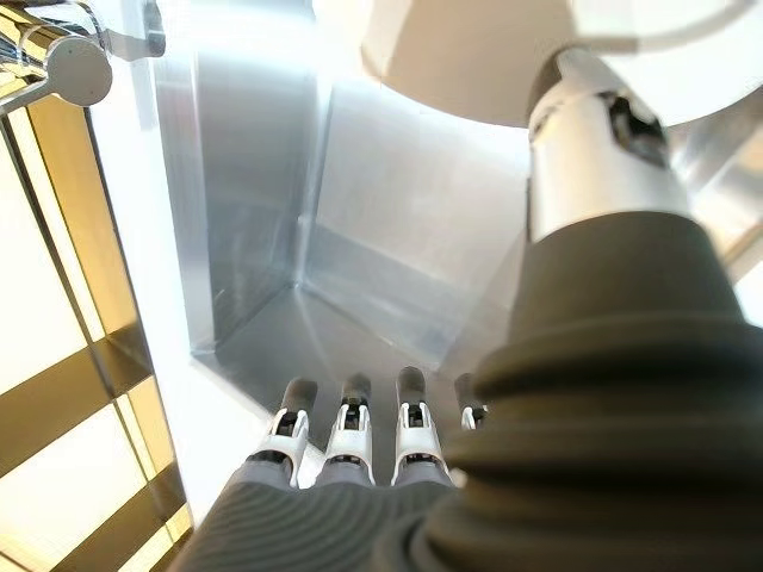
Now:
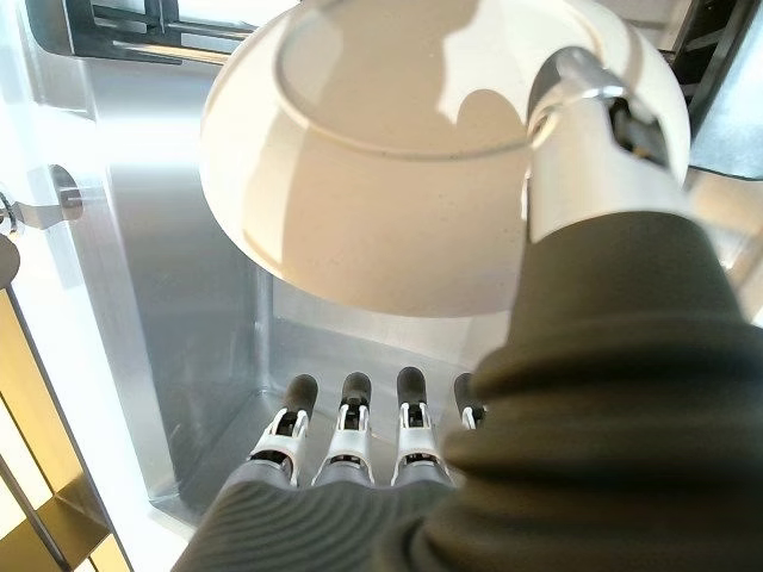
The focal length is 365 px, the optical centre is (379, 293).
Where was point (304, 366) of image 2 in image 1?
[338, 267]
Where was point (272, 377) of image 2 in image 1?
[306, 275]
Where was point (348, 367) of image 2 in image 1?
[379, 275]
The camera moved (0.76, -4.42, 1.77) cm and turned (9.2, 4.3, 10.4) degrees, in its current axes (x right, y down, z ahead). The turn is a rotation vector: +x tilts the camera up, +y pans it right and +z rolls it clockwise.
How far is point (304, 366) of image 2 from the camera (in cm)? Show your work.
In image 1: (338, 267)
Lens distortion: small
With the camera's turn undone = (338, 267) rotated by (-9.2, -4.3, -10.4) degrees = (311, 336)
Shift in y = 336 − 366 = -30 px
Pixels from centre = 336 − 293 = 43 px
Depth = (focal length × move down − pixels from centre × move ahead) ÷ shift = (365 × (-4.42) − 43 × 1.77) ÷ (-30) = (-1613.3 − 76.11) ÷ (-30) = -1689.41 ÷ (-30) = 56.3 cm
